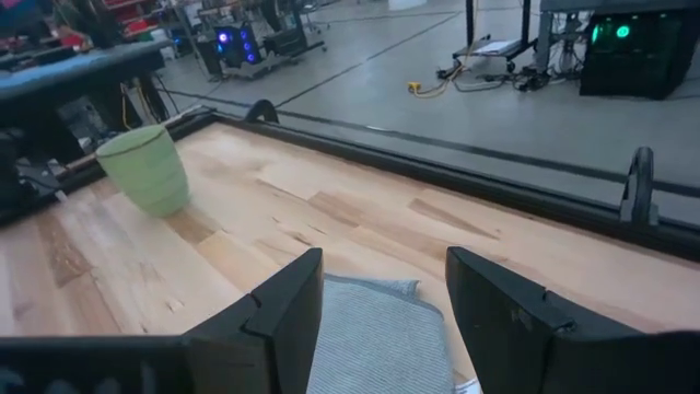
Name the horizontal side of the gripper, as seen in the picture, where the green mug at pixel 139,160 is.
Left

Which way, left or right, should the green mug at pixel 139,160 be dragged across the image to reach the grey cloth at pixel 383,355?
Right

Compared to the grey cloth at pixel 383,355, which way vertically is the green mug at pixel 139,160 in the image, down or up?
Up

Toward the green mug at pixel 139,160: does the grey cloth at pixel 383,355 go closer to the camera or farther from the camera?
Farther

